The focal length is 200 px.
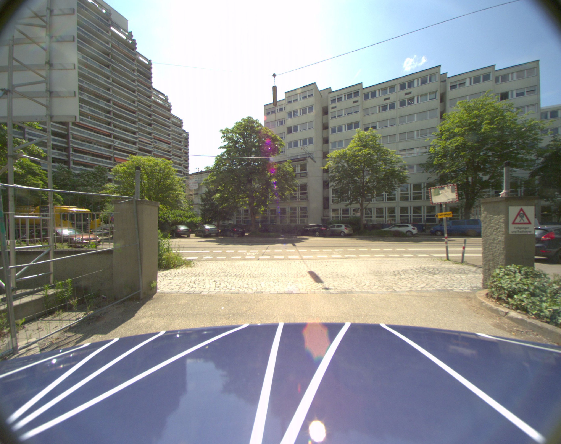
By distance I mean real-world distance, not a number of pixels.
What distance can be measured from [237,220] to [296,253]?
28.7m

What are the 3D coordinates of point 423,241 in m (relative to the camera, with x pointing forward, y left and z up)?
(16.91, -12.17, -1.45)

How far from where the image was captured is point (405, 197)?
3641cm

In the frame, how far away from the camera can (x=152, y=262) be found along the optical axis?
4.19 metres

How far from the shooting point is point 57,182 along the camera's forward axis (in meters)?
34.4

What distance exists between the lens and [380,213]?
127 ft

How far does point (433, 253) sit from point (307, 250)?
6753 mm

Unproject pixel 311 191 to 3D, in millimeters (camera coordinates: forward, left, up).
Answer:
(31590, -4846, 5193)

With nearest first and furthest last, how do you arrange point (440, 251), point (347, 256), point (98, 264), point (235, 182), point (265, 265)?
point (98, 264), point (265, 265), point (347, 256), point (440, 251), point (235, 182)

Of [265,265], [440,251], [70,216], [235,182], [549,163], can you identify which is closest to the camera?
[265,265]

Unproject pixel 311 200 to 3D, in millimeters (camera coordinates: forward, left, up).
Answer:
(31577, -4846, 3717)

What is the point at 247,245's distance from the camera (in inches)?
598

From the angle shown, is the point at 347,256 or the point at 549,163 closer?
the point at 347,256

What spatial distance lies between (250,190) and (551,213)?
44.8 m

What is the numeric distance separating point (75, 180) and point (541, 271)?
54.8 metres

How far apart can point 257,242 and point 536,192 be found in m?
36.1

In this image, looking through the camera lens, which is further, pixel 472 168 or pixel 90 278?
pixel 472 168

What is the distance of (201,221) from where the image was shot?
2898cm

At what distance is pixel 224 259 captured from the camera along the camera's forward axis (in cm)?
1005

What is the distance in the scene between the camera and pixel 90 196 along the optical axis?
117ft

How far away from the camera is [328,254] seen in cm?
1063

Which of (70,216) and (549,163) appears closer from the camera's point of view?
(70,216)

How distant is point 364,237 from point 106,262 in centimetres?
2255
